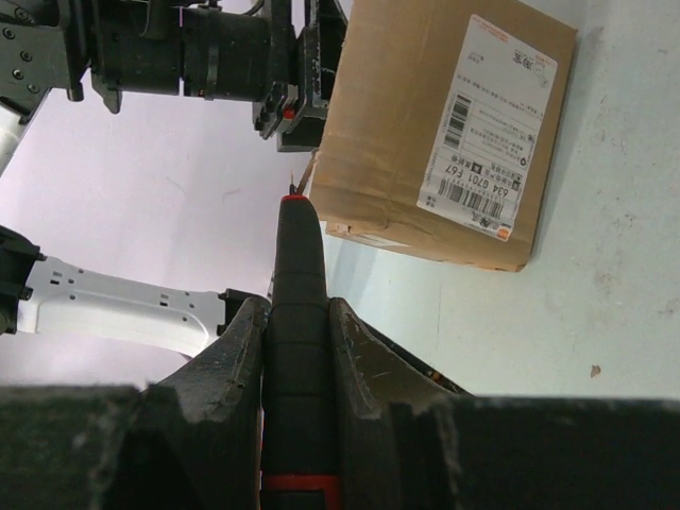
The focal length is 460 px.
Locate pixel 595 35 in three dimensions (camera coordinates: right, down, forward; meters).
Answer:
(0.173, -0.150, 0.325)

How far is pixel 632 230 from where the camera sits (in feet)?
0.899

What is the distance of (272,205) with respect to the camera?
83.1 centimetres

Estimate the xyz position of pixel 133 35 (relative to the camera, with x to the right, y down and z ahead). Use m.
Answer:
(-0.127, -0.135, 0.269)

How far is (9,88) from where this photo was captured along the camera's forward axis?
0.264 meters

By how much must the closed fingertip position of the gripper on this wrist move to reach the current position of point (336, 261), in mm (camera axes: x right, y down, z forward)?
(7, -9, 472)

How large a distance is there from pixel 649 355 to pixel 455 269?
169 mm

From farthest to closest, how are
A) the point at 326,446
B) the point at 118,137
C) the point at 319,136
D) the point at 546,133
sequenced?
the point at 118,137
the point at 319,136
the point at 546,133
the point at 326,446

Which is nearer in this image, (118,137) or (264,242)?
(118,137)

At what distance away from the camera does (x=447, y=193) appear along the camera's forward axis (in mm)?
296

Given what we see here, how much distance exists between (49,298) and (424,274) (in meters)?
0.350

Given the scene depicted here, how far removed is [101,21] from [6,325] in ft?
0.918

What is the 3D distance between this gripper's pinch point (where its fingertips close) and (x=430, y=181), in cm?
17.1

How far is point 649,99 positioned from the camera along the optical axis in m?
0.283

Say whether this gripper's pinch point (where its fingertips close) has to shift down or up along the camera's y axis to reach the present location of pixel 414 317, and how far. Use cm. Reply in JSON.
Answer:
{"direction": "down", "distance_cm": 4.1}

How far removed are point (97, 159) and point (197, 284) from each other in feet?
0.871

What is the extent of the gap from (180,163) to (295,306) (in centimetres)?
69.5

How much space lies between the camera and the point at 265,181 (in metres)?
0.817

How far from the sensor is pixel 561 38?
1.073ft

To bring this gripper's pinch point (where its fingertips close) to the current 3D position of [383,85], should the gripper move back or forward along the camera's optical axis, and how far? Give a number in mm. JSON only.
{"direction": "forward", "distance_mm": 129}

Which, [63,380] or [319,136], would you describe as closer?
[319,136]

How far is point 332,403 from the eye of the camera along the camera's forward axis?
4.21 inches

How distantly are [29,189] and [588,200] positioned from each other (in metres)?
0.741

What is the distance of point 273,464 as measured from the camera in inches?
3.69

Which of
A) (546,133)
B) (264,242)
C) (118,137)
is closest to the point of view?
(546,133)

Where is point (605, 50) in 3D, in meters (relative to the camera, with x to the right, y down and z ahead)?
(0.174, -0.135, 0.316)

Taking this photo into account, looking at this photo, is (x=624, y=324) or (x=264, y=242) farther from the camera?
(x=264, y=242)
